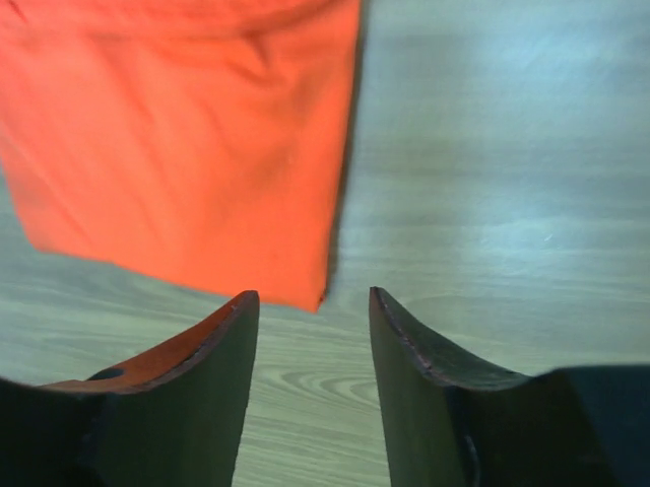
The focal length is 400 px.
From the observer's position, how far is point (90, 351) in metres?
0.338

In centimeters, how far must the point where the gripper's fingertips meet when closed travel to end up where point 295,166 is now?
9.4

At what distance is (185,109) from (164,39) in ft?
0.116

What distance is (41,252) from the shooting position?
0.307 meters

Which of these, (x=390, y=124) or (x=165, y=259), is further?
(x=165, y=259)

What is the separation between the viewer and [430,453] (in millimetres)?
63

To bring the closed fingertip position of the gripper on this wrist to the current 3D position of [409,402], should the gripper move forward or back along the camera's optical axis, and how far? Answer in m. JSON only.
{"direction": "back", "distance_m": 0.071}

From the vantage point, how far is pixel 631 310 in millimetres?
208

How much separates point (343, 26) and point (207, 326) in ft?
0.497

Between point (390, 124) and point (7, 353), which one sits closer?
point (390, 124)

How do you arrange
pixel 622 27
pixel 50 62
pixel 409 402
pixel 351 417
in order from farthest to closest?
pixel 351 417 > pixel 50 62 > pixel 622 27 > pixel 409 402

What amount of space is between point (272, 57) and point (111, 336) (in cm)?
25.7

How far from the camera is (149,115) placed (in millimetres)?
220

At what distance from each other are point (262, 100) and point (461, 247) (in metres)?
0.131

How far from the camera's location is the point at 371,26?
189 millimetres

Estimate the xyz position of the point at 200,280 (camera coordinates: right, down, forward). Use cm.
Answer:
(-7.9, 2.1, 25.2)

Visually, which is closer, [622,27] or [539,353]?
[622,27]

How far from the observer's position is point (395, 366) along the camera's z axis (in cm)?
9.3

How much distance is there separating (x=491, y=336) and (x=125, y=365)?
20.8 centimetres

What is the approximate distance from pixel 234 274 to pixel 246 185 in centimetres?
5.7

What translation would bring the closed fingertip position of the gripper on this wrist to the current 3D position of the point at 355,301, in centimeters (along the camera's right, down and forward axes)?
(2.3, 1.5, 10.1)

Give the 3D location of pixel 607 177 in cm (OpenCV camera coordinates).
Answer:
(13.2, -3.3, 18.7)

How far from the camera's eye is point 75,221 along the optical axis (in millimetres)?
261

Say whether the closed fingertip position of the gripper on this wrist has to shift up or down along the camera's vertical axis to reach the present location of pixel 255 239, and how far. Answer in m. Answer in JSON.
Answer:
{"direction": "up", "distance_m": 0.023}

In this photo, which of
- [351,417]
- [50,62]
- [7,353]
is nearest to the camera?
[50,62]

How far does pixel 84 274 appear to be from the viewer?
0.304 m

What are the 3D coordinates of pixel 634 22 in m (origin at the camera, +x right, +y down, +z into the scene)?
(0.125, -0.091, 0.163)
